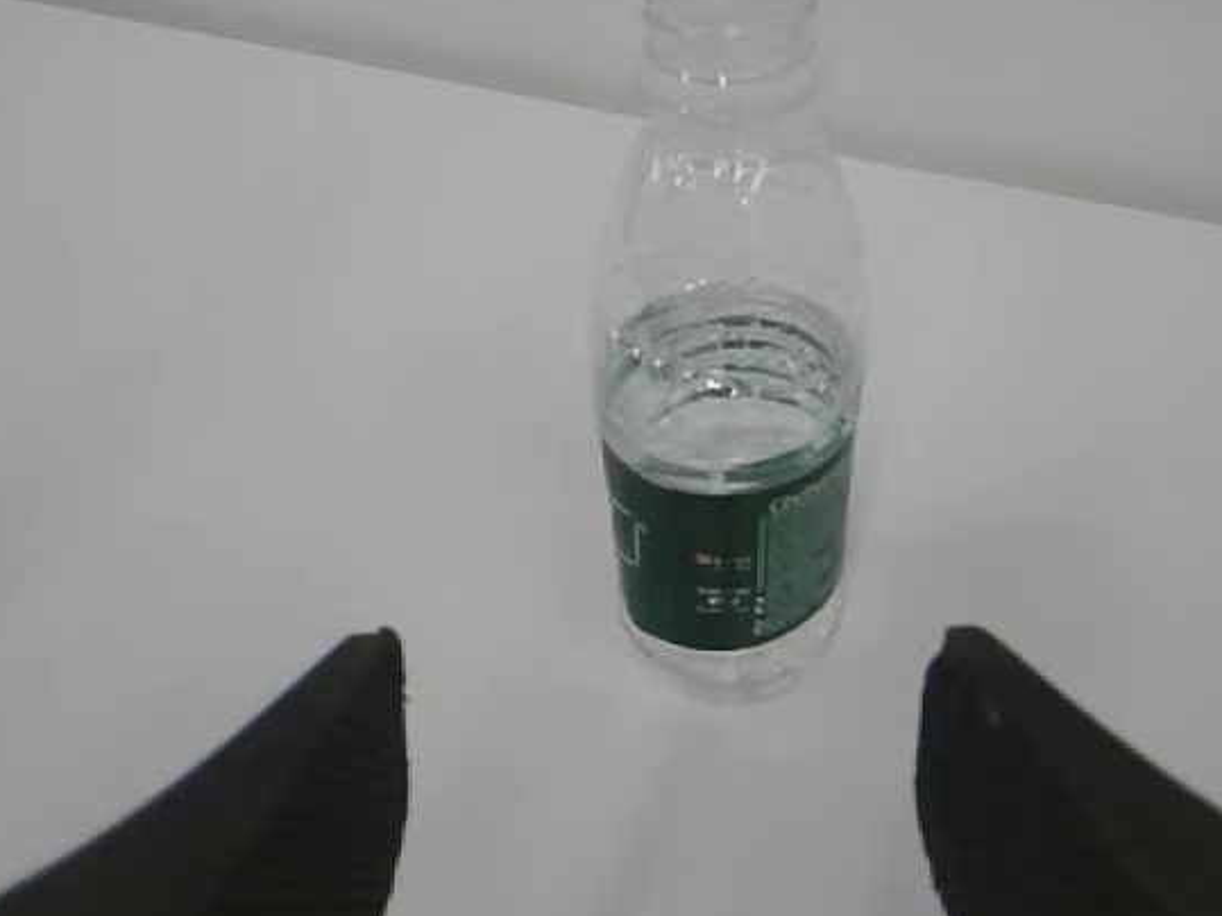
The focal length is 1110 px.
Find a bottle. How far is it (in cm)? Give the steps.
Position in the image: (728, 289)
Endpoints: (592, 324), (860, 324)
Apparent span = 860 − 592 = 268 px
Real span ≈ 5.7 cm
Depth = focal length × real span ÷ apparent span = 1110 × 5.7 ÷ 268 = 23.6 cm
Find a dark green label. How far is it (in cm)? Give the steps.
Position in the image: (722, 572)
Endpoints: (618, 550), (844, 543)
Apparent span = √((844 − 618)² + (550 − 543)²) = 226 px
Real span ≈ 5.5 cm
Depth = focal length × real span ÷ apparent span = 1110 × 5.5 ÷ 226 = 27.0 cm
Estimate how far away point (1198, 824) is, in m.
0.081
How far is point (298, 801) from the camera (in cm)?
8.6
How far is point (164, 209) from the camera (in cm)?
45.8
